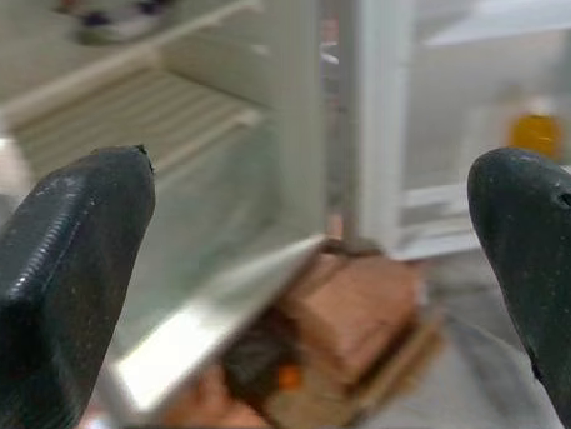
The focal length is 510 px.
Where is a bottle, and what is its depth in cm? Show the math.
Location: (535, 131)
Edges: (517, 118), (561, 132)
Span in pixels = √((561 − 517)² + (132 − 118)²) = 46 px
Actual span ≈ 6.9 cm
Depth = focal length × actual span ÷ span in pixels = 510 × 6.9 ÷ 46 = 76.5 cm
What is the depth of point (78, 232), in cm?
6.7
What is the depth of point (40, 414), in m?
0.063
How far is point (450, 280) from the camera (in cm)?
105.1
